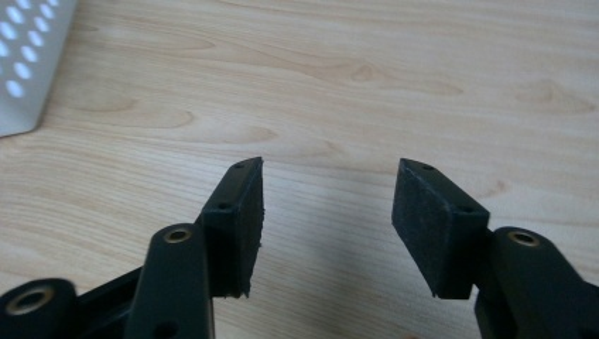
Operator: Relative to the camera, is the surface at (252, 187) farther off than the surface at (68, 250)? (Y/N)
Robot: N.
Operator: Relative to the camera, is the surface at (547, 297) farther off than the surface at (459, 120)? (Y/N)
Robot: N.
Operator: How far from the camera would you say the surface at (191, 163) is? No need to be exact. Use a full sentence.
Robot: Looking through the camera, the surface at (191, 163) is about 0.16 meters away.
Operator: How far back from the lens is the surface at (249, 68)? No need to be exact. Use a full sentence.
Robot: In camera coordinates, the surface at (249, 68) has a depth of 0.20 meters.
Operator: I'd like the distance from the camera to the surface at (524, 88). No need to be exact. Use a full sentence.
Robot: The camera sees the surface at (524, 88) at a depth of 0.17 meters.
